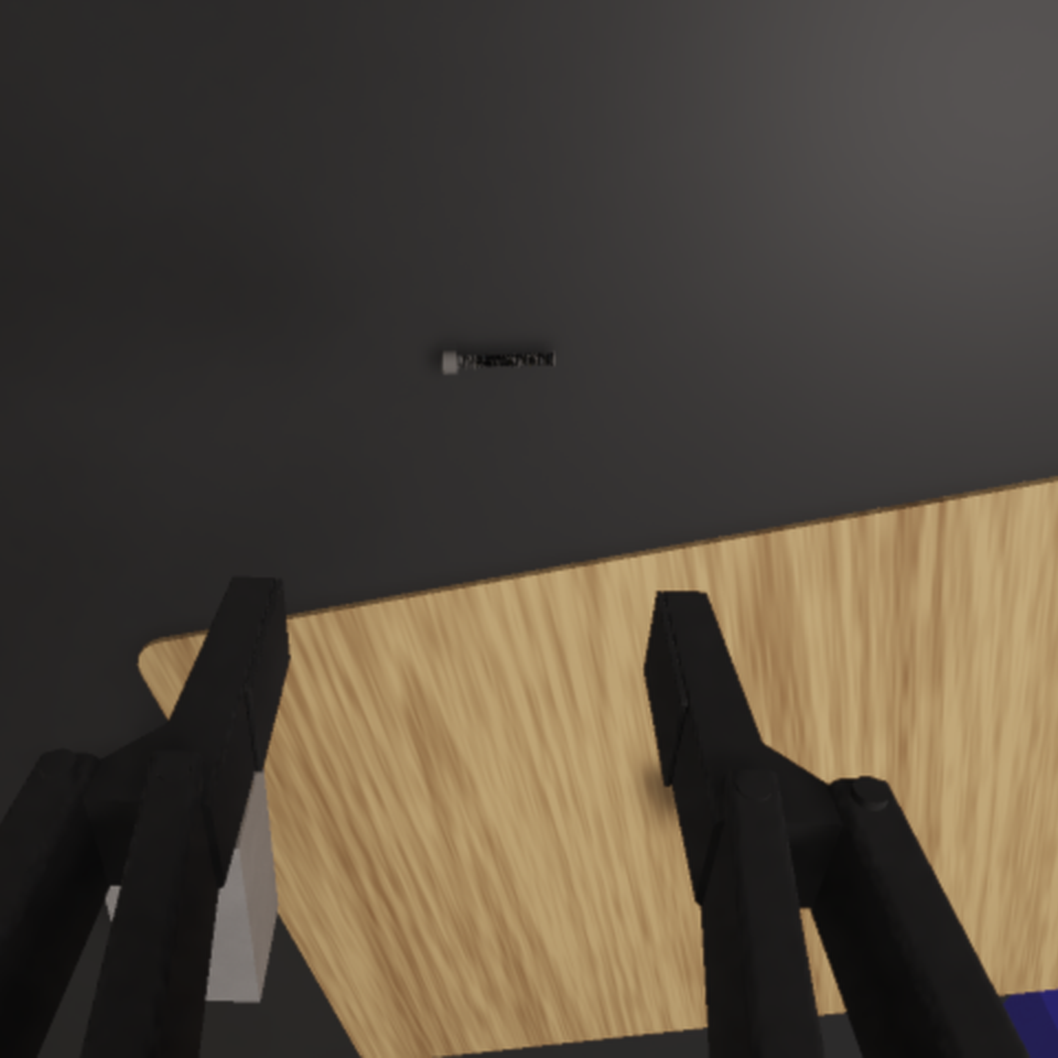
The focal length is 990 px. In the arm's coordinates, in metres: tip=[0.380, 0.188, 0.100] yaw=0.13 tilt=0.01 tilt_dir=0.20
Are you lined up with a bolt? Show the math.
Bolt: at (514, 360)
Going straight down, the gripper lands at: (472, 346)
Error right in the image ≈ 0.011 m
Error up in the image ≈ -0.001 m
Image right, in the arm's axes = (cos(yaw), sin(yaw)) = (cos(0.13), sin(0.13)) = (0.992, 0.130)
Image up, in the arm's axes = (-sin(yaw), cos(yaw)) = (-0.130, 0.992)
Move = error right * image right + error up * image up = 0.011 * (0.992, 0.130) + (-0.001) * (-0.130, 0.992) = (0.011, 0.000) m
Target = tip + move = (0.380, 0.188) + (0.011, 0.000) = (0.391, 0.188) m
Distance to move = sqrt(0.011^2 + 0.000^2) = 0.011 m
Lined up (within 0.02 m)? 0.011 < 0.02, so yes
